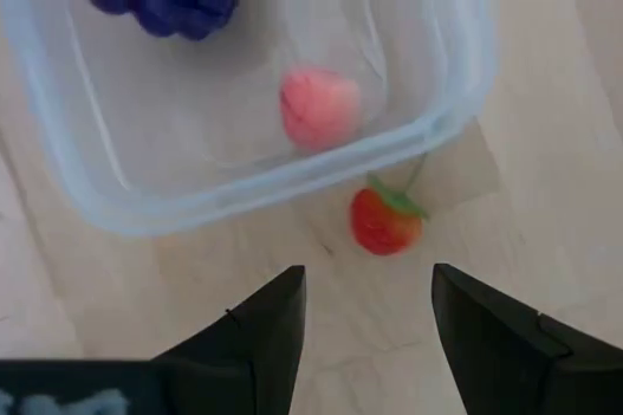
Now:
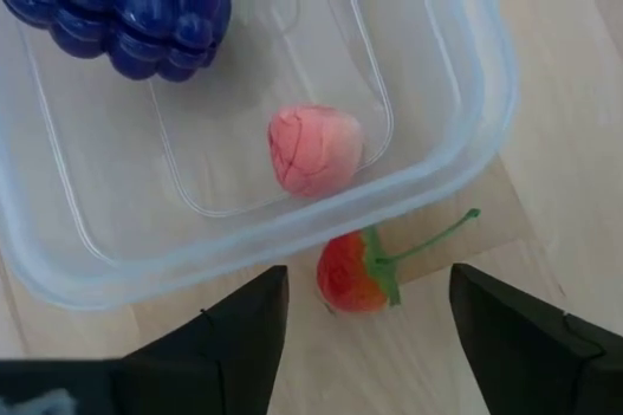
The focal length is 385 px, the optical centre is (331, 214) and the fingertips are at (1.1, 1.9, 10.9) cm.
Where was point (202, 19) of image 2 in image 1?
out of view
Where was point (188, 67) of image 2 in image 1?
[206, 29]
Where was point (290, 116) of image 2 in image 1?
[300, 78]
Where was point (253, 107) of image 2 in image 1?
[263, 66]
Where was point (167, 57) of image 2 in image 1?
[187, 19]
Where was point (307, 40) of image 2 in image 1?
[310, 7]
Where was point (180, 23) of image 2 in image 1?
out of view
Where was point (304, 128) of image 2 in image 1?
[313, 89]
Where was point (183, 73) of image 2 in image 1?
[202, 33]
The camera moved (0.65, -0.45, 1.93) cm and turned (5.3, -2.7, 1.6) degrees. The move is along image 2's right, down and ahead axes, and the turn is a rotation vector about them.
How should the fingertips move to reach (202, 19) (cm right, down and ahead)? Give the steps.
In image 1: out of view, so can't triangulate
Depth by eye ≈ 10.5 cm
Right of the camera = (x - centre x) × depth / focal length = (202 - 331) × 10.5 / 385 = -3.5 cm
Down from the camera = (y - centre y) × depth / focal length = (19 - 214) × 10.5 / 385 = -5.3 cm
From the fingertips = (right, down, depth) - fingertips = (-3.5, -5.3, 10.5) - (1.1, 1.9, 10.9) = (-4.6, -7.2, -0.4) cm
Between the fingers? no
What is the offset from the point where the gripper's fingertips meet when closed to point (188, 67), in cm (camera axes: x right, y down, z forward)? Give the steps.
In image 1: (206, 29)
Lens distortion: small
With the camera's turn undone = (206, 29) rotated by (-5.3, 2.7, -1.6) degrees = (226, 76)
Parallax in x = 226 - 188 = 38 px
Pixels from centre = 226 - 331 = -105 px
Depth = (focal length × move right - pixels from centre × move ahead) / parallax = (385 × 0.65 - (-105) × 1.93) / 38 = (250.25 - (-202.65)) / 38 = 452.9 / 38 = 11.9 cm
Right of the camera = (x - centre x) × depth / focal length = (188 - 331) × 11.9 / 385 = -4.4 cm
Down from the camera = (y - centre y) × depth / focal length = (67 - 214) × 11.9 / 385 = -4.5 cm
From the fingertips = (right, down, depth) - fingertips = (-4.4, -4.5, 11.9) - (1.1, 1.9, 10.9) = (-5.5, -6.4, 1.0) cm
Between the fingers? no
